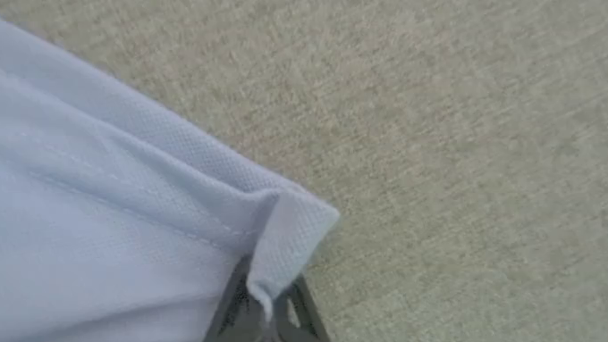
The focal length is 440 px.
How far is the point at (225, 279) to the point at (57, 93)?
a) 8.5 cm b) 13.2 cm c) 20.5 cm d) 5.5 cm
d
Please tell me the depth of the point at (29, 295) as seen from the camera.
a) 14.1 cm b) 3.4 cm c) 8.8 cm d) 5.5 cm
c
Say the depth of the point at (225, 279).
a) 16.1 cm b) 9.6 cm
b
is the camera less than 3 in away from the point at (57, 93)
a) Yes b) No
b
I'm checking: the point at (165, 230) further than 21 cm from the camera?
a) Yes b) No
b
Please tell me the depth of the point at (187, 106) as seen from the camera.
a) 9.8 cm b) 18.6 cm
a
